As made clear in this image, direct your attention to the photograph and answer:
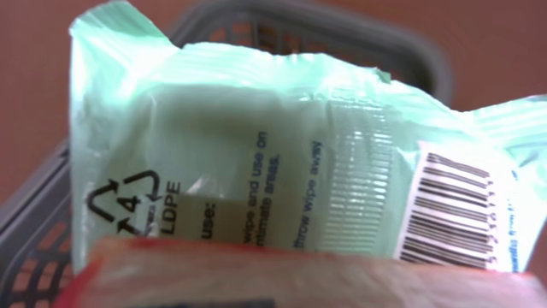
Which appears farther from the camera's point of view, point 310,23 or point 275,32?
point 275,32

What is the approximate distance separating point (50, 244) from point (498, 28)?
63.8 cm

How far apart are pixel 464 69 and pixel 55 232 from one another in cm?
64.2

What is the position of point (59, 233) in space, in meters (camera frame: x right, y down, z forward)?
(-0.204, 0.075, 0.261)

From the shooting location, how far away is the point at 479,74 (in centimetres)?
49.0

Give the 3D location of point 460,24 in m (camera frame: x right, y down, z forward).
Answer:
(0.300, -0.211, 0.444)

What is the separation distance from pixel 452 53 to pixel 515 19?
95 millimetres

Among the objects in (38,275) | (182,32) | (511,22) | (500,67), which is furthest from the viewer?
(500,67)

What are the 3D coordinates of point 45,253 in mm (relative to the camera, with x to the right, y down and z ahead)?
(-212, 92, 255)

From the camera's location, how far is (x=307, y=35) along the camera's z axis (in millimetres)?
343

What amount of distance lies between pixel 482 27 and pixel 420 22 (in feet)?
0.297

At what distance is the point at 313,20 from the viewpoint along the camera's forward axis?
1.055 ft

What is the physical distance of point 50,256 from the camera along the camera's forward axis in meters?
0.260

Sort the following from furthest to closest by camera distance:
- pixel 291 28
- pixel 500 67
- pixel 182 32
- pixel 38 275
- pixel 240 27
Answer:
pixel 500 67 → pixel 240 27 → pixel 291 28 → pixel 182 32 → pixel 38 275

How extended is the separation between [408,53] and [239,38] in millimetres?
216

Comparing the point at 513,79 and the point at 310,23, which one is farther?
the point at 513,79

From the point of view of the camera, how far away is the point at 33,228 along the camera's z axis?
0.238 metres

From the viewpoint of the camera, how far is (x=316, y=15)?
0.317m

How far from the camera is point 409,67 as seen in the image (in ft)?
0.987

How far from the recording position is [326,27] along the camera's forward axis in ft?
1.053

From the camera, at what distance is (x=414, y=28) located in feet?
1.607

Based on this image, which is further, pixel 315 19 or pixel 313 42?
pixel 313 42

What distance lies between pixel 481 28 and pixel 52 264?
642 mm
